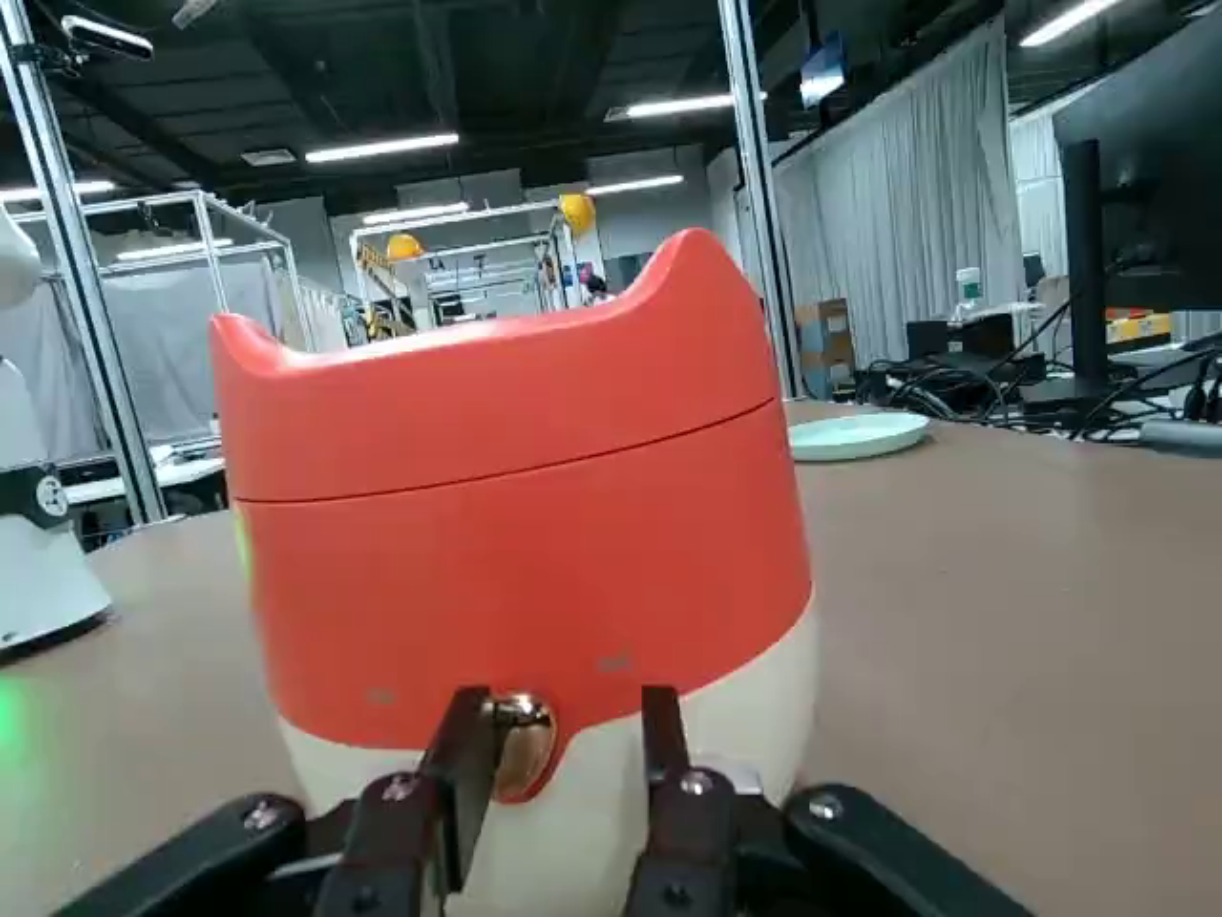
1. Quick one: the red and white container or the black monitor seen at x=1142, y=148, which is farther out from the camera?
the black monitor
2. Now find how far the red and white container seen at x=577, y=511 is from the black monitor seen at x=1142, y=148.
approx. 107.8 cm
